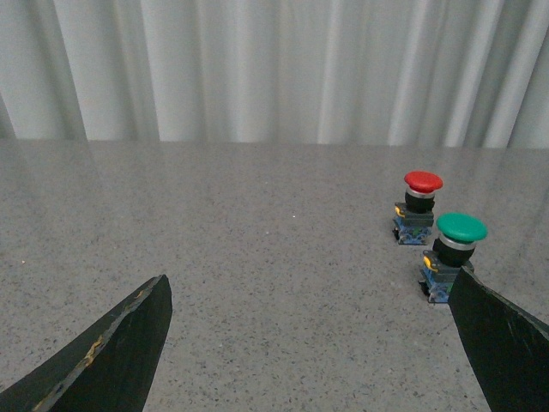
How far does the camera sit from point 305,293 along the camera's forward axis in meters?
0.312

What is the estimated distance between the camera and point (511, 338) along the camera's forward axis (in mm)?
77

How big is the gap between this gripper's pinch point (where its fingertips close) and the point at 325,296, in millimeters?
218

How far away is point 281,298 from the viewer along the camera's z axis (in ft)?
1.008

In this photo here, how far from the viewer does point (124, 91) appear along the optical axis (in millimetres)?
665

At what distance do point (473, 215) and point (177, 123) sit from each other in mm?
534

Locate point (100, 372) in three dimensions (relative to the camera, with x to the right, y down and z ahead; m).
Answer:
(-0.034, 0.031, 0.066)

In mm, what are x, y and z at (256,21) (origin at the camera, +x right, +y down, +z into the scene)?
(-30, -326, 583)

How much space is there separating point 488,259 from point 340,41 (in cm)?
42.8

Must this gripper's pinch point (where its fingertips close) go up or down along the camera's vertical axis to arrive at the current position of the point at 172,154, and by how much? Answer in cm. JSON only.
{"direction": "up", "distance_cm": 12.0}

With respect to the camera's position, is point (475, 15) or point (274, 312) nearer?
point (274, 312)

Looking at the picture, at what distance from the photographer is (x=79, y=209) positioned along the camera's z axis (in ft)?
1.455

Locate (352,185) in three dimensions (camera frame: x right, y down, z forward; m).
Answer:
(0.118, -0.038, 0.512)

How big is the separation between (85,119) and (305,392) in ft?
2.151

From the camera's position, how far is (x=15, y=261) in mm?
349

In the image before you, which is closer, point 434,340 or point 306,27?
point 434,340

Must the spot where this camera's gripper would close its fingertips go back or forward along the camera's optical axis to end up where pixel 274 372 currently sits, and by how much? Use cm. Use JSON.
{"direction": "forward", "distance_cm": 14.1}

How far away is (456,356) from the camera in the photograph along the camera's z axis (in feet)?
0.837

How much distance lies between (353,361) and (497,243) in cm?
24.9

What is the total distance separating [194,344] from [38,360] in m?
0.113

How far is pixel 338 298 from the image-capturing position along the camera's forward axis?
0.308 metres

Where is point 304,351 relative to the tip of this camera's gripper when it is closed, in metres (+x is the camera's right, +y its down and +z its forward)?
(0.013, 0.087, 0.156)

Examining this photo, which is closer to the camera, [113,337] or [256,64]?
[113,337]

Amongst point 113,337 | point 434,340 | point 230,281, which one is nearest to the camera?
point 113,337

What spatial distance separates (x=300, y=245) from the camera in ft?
1.241

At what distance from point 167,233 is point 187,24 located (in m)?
0.407

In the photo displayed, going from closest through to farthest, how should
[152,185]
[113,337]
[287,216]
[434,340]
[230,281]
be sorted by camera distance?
[113,337]
[434,340]
[230,281]
[287,216]
[152,185]
